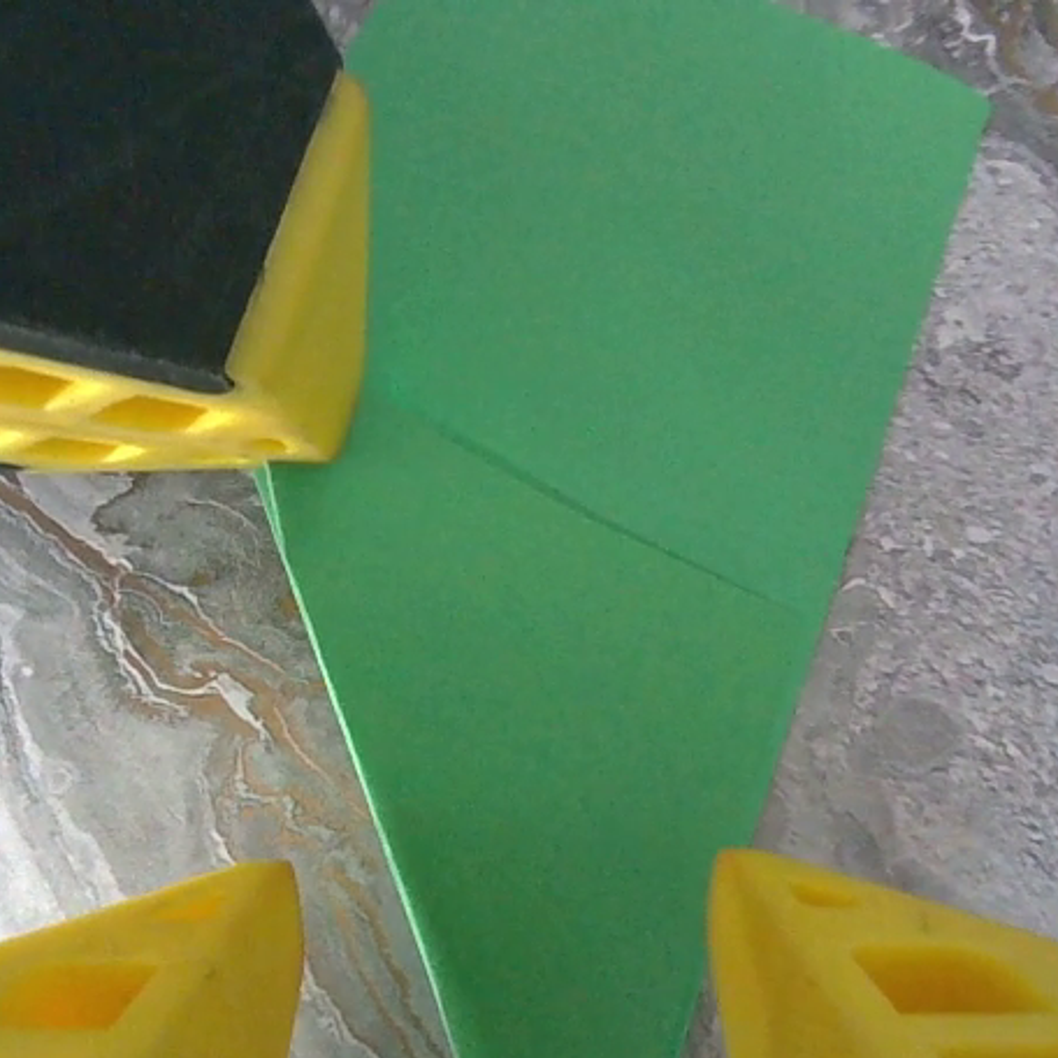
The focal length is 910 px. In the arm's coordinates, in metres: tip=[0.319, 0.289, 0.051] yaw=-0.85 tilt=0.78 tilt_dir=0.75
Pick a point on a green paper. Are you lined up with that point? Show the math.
Green paper: pixel (662, 221)
Going straight down, the gripper lands at: (512, 896)
Error right in the image ≈ 0.026 m
Error up in the image ≈ 0.102 m
Image right, in the arm's axes = (cos(yaw), sin(yaw)) = (cos(-0.85), sin(-0.85)) = (0.660, -0.751)
Image up, in the arm's axes = (-sin(yaw), cos(yaw)) = (0.751, 0.660)
Move = error right · image right + error up · image up = 0.026 · (0.660, -0.751) + 0.102 · (0.751, 0.660) = (0.094, 0.048) m
New position = tip + move = (0.319, 0.289) + (0.094, 0.048) = (0.413, 0.337) m
Length of the move = √(0.094² + 0.048²) = 0.106 m
Lined up (within 0.02 m)? 0.106 ≥ 0.02, so no
